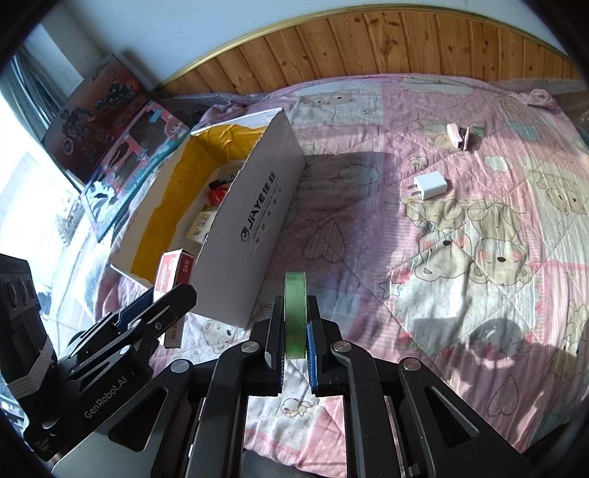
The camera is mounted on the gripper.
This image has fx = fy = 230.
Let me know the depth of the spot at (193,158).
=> Approximately 42.2cm.
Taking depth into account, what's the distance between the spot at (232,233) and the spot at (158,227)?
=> Roughly 22.9cm in a straight line.
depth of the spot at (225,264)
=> It's about 24.0cm away.
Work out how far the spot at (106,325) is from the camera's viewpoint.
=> About 12.6cm.
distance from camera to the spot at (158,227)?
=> 37.7cm, roughly.
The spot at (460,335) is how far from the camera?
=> The depth is 18.4cm.
